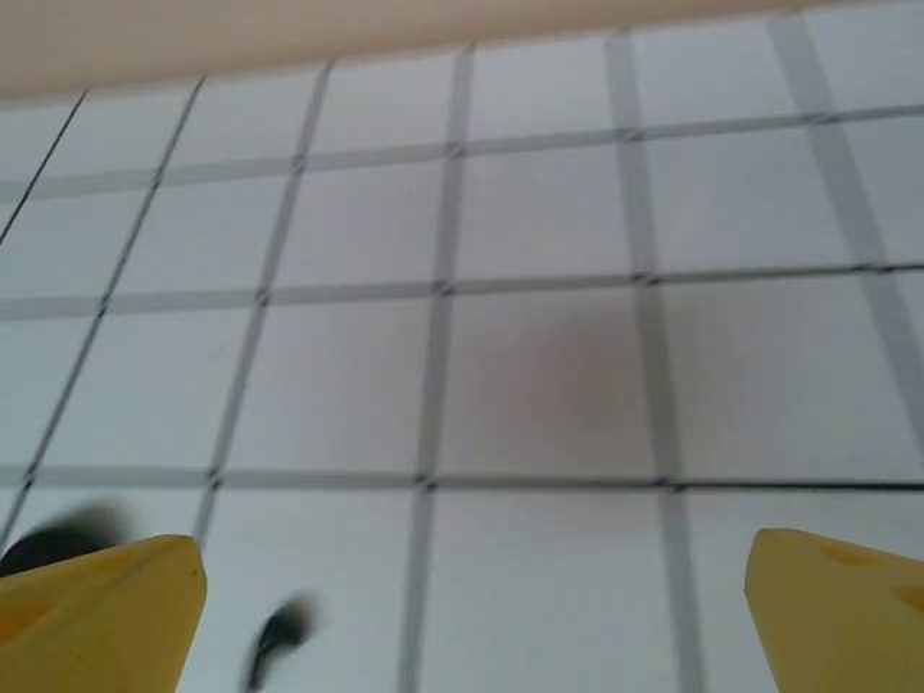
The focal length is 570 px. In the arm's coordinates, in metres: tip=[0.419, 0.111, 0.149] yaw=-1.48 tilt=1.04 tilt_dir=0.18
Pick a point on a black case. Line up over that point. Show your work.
Black case: pixel (58, 546)
Spot straight below the gripper: (534, 644)
Offset right in the image ≈ -0.197 m
Offset up in the image ≈ 0.041 m
Image right, in the arm's axes = (cos(yaw), sin(yaw)) = (cos(-1.48), sin(-1.48)) = (0.091, -0.996)
Image up, in the arm's axes = (-sin(yaw), cos(yaw)) = (0.996, 0.091)
Move = offset right · image right + offset up · image up = -0.197 · (0.091, -0.996) + 0.041 · (0.996, 0.091) = (0.023, 0.200) m
New position = tip + move = (0.419, 0.111) + (0.023, 0.200) = (0.442, 0.311) m
Distance to move = √(0.023² + 0.200²) = 0.201 m
Lined up already (within 0.02 m)? 0.201 ≥ 0.02, so no
